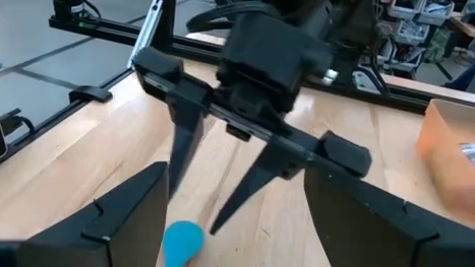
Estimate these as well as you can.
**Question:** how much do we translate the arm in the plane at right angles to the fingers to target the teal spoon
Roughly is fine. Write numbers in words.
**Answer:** Left twenty-nine millimetres, down one hundred fifty millimetres

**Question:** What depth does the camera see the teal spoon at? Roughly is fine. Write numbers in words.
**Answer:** Two hundred ninety-one millimetres

